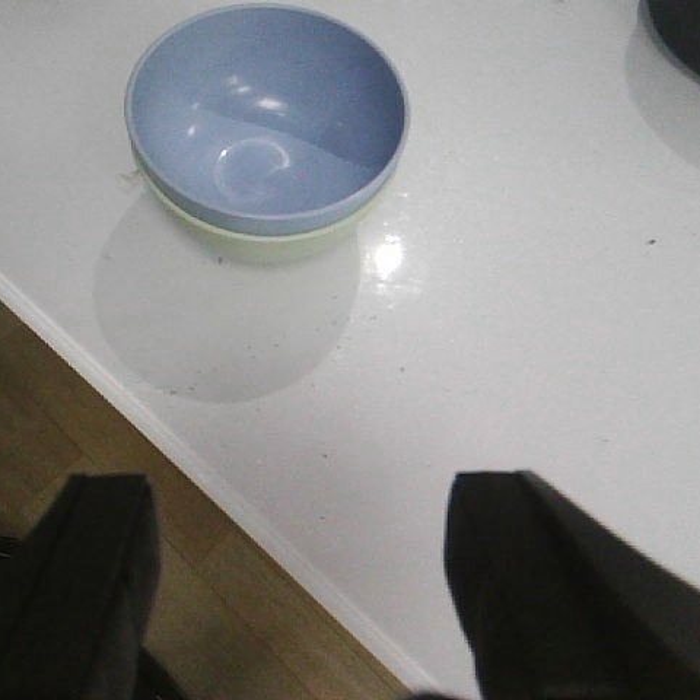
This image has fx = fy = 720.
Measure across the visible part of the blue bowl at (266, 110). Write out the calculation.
Real size ≈ 13.3 cm
Edge pixels: (127, 120), (406, 120)
Apparent size = 406 - 127 = 279 px
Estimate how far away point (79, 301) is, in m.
0.372
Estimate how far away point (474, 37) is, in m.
0.474
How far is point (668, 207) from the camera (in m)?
0.422
